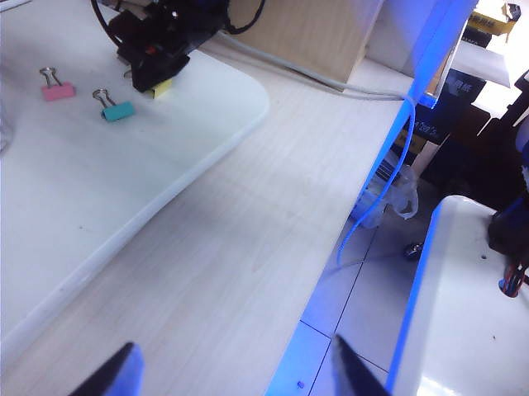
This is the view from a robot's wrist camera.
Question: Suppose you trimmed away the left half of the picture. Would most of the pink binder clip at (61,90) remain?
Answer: No.

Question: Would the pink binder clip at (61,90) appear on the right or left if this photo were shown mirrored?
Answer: Right.

